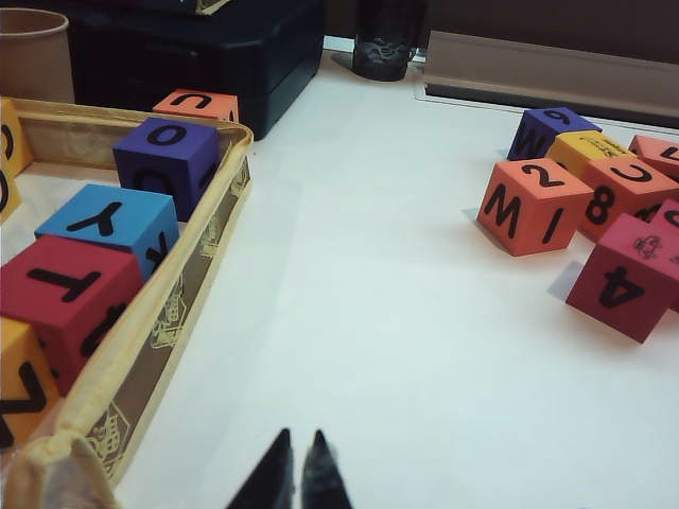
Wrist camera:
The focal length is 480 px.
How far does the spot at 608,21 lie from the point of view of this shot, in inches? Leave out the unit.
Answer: 25.5
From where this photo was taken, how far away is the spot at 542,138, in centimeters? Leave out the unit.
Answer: 43.7
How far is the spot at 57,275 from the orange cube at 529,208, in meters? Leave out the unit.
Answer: 0.281
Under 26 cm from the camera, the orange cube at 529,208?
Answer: No.
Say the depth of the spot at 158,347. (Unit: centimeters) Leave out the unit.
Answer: 23.1
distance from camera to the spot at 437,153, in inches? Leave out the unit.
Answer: 18.7
